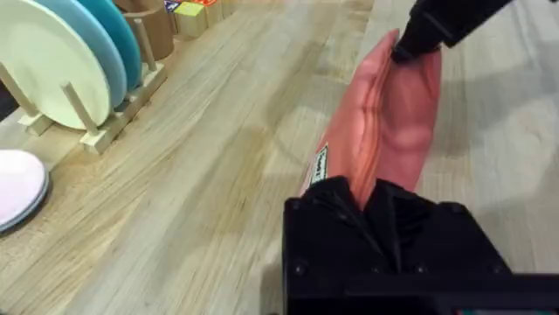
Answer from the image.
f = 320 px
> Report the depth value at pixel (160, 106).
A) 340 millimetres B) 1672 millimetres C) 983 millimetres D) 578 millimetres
A) 340 millimetres
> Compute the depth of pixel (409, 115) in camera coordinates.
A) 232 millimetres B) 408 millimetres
A) 232 millimetres
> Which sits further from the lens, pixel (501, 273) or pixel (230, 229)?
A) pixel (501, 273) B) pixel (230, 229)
B) pixel (230, 229)
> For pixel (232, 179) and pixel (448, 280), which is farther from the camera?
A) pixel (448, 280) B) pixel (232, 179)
B) pixel (232, 179)
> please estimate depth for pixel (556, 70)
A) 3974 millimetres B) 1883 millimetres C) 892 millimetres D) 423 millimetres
D) 423 millimetres
